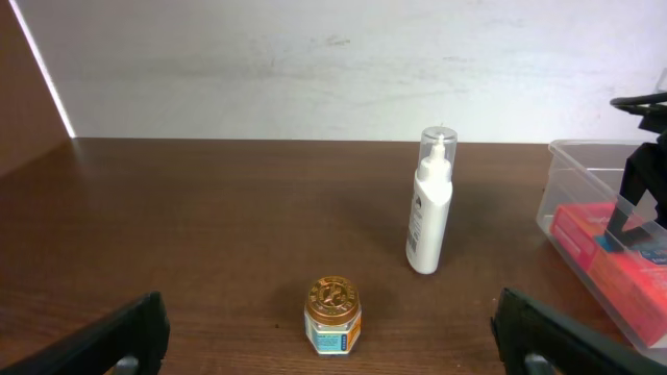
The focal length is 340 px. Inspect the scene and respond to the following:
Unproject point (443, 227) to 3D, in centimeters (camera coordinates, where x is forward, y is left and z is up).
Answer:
(31.7, -10.0, -3.7)

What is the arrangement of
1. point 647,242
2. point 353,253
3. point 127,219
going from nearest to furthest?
point 647,242 → point 353,253 → point 127,219

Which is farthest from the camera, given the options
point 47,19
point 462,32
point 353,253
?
point 47,19

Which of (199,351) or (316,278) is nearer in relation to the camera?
(199,351)

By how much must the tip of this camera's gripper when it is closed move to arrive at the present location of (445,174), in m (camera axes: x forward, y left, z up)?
(0.204, -0.097, 0.046)

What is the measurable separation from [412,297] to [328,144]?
0.370 meters

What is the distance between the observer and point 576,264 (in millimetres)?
351

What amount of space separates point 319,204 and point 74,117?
554 mm

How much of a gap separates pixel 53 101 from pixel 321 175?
1.782 ft

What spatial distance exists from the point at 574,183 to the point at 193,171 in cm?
51.6

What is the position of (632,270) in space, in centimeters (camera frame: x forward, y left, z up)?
(28.6, -25.3, -7.0)

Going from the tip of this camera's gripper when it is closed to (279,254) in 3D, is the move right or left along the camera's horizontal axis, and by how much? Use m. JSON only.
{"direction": "left", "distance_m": 0.061}

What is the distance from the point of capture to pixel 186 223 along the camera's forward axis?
0.421 meters

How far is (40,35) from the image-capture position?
58.4 centimetres

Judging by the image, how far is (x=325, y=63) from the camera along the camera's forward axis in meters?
0.571

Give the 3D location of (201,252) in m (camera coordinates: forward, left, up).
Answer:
(0.375, 0.150, -0.071)

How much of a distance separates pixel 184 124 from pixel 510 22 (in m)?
0.589

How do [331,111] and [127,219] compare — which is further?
[331,111]

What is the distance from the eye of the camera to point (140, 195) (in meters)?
0.481

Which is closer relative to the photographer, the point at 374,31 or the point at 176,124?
the point at 374,31

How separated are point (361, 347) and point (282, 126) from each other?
1.481ft

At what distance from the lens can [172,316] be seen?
30.2 centimetres

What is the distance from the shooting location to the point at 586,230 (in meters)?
0.337

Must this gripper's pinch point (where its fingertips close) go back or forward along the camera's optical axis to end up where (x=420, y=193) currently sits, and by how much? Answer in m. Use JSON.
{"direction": "forward", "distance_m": 0.209}

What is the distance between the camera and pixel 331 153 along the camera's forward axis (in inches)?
23.31

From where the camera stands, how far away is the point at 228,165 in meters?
0.559

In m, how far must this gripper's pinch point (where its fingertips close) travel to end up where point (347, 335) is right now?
0.180
